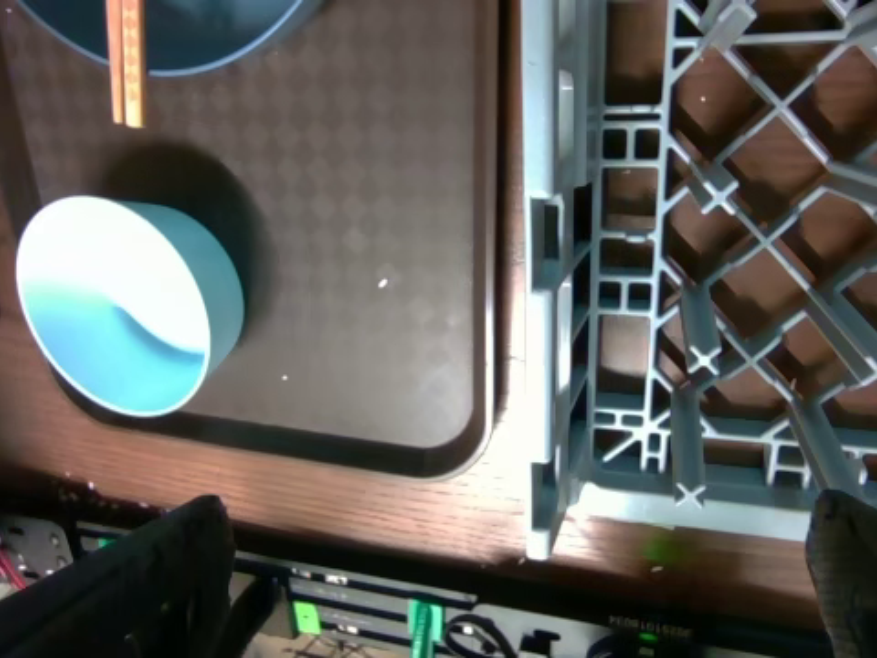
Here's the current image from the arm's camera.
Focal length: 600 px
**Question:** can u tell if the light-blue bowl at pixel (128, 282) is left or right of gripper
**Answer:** left

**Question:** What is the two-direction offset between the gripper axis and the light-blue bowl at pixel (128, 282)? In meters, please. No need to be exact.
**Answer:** 0.23 meters left, 0.05 meters down

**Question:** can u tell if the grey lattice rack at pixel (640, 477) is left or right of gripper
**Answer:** right

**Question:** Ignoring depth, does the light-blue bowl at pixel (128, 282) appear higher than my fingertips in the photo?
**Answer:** yes

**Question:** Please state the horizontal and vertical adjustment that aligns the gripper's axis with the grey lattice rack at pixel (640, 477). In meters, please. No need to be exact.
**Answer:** 0.07 meters right, 0.12 meters down

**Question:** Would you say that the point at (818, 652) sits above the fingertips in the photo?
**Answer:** no

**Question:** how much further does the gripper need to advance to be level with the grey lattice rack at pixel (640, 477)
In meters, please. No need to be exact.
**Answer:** about 0.17 meters

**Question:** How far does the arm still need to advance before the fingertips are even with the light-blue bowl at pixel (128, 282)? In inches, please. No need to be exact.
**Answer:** about 10 inches

